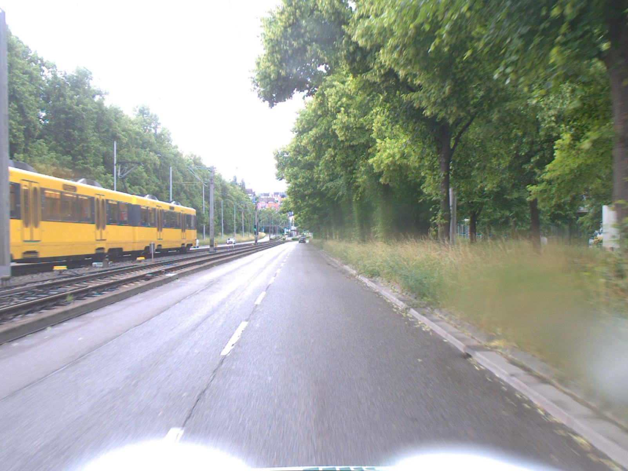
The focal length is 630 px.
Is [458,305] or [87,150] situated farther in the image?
[87,150]

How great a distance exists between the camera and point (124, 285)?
17809 mm

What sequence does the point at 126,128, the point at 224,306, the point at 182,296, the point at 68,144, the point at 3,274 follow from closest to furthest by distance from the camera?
the point at 224,306 < the point at 182,296 < the point at 3,274 < the point at 68,144 < the point at 126,128

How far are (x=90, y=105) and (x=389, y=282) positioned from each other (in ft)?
166

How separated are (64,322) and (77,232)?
17345mm

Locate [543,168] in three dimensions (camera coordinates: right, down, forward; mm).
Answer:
(8838, -2452, 24282)

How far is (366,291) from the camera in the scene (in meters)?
17.7

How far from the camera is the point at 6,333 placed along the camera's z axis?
8.71 metres

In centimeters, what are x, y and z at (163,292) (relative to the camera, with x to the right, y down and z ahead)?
(-386, 140, 1626)

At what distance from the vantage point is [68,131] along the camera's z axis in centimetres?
5970

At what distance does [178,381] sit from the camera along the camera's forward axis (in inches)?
260

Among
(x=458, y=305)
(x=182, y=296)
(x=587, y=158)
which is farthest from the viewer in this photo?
(x=587, y=158)

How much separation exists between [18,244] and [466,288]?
644 inches

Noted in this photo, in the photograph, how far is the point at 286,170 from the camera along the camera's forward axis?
47162 millimetres

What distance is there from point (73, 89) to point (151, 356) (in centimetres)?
5882

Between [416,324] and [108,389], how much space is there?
243 inches

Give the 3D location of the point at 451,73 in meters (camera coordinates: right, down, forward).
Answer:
(2.49, -2.79, 11.43)

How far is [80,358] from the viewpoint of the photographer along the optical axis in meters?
7.72

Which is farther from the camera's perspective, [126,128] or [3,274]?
[126,128]

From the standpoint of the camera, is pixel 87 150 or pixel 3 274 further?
pixel 87 150

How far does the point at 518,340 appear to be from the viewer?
7.60 meters

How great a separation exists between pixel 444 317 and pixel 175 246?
119 ft

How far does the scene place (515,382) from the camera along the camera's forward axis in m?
6.58
